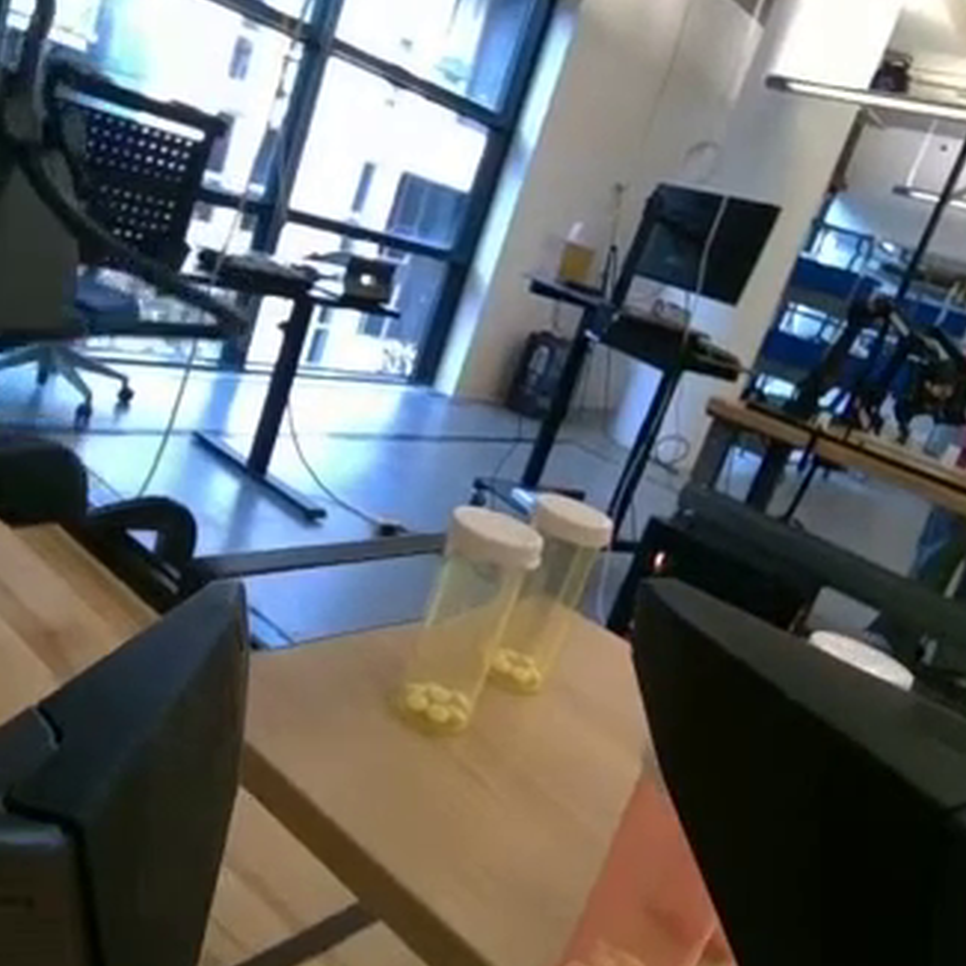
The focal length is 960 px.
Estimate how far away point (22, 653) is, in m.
0.52
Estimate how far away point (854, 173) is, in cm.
501.4
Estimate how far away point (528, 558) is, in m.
0.26
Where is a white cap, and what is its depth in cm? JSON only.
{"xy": [487, 537], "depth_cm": 26.2}
